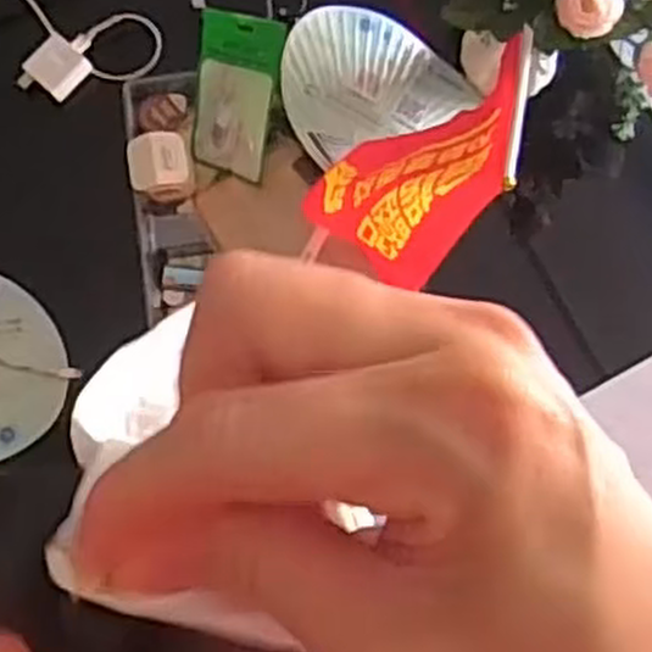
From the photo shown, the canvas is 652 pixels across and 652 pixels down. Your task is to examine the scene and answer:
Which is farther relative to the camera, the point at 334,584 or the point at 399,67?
the point at 399,67

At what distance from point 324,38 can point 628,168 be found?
44.2 cm

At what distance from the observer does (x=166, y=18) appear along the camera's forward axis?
103.9 cm

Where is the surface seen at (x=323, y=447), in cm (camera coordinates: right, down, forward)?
(0.0, 2.1, 16.8)

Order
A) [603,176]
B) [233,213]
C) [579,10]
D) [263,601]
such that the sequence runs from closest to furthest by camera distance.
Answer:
[263,601], [579,10], [233,213], [603,176]

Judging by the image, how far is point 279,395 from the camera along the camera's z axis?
172mm

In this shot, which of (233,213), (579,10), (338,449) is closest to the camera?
(338,449)

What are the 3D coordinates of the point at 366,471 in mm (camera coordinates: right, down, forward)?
(7, 24, 167)

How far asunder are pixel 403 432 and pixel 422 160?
0.64m

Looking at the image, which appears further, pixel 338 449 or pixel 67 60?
pixel 67 60

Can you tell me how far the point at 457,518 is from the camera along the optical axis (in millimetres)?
169

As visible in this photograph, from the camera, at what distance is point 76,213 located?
101.3 cm

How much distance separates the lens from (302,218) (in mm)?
927

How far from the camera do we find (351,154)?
91.5cm

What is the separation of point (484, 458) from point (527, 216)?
3.734 feet

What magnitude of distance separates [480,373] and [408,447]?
1.8 cm

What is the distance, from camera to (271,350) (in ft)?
0.59

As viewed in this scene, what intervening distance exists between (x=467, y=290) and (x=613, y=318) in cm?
18.8

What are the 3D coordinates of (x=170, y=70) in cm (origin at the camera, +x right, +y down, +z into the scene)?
(-16.6, -27.3, 101.4)

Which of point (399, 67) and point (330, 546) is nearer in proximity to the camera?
point (330, 546)

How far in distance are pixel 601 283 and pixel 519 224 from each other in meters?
0.13

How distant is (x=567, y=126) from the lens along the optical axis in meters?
1.21

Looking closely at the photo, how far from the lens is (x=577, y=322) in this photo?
1.29 meters
